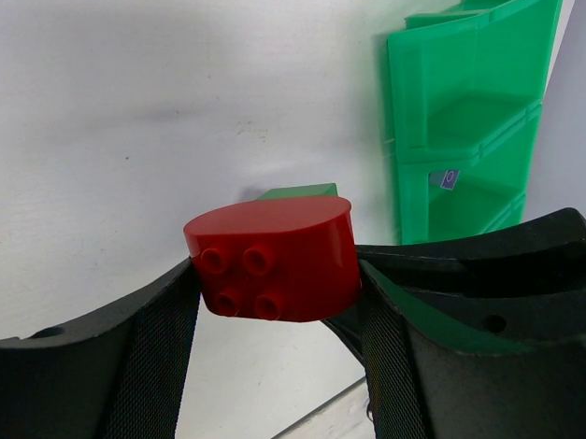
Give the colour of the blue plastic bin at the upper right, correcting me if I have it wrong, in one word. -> Green
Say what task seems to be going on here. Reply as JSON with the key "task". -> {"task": "gripping and moving a toy brick"}
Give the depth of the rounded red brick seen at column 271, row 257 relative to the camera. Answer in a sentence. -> In camera coordinates, the rounded red brick seen at column 271, row 257 has a depth of 11.4 centimeters.
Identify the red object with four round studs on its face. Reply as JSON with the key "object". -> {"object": "toy building brick"}
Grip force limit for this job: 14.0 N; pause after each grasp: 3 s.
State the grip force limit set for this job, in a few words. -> 14.0 N
